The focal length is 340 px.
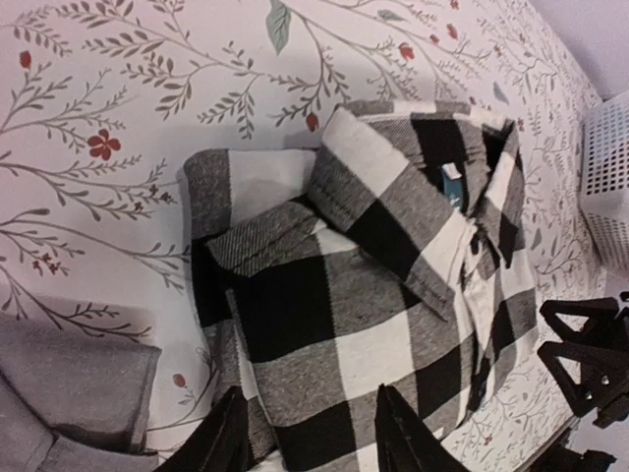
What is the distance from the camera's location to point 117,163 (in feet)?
0.428

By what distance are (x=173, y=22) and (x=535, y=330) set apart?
0.334 meters

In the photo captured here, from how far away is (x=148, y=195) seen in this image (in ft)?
0.453

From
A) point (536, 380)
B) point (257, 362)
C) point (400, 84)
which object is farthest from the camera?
point (536, 380)

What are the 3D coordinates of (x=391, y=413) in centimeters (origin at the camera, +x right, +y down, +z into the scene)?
(2.1, 4.7, 7.6)

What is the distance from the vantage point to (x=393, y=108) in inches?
5.88

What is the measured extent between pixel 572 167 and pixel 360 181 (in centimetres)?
43.7

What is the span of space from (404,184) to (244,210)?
6.8cm

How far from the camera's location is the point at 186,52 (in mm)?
141

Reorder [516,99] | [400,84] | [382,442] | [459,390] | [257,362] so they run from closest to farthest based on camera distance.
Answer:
[382,442] → [257,362] → [459,390] → [400,84] → [516,99]

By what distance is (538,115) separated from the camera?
0.316 meters

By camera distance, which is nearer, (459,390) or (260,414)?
(260,414)

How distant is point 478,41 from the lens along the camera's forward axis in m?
0.256

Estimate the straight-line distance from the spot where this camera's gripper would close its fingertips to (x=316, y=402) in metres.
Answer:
0.045

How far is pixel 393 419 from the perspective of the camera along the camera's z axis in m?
0.074

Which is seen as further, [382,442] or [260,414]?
[260,414]

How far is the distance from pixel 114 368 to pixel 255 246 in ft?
0.267

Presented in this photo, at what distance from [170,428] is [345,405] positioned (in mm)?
91

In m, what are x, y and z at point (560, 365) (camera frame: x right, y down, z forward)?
(0.197, 0.106, 0.200)

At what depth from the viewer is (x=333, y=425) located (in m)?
0.137

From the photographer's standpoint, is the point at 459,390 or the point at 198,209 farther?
the point at 459,390

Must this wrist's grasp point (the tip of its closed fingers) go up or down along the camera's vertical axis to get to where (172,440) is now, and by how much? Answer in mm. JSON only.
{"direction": "down", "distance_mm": 58}

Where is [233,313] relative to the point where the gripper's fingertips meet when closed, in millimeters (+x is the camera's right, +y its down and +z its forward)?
(-30, -21, 29)

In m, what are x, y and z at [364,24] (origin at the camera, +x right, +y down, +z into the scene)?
(0.035, -0.137, 0.191)

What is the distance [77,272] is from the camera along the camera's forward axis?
0.403 ft

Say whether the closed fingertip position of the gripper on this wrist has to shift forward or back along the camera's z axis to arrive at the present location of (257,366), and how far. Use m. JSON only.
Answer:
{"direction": "forward", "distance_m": 0.028}

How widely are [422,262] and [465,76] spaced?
0.620ft
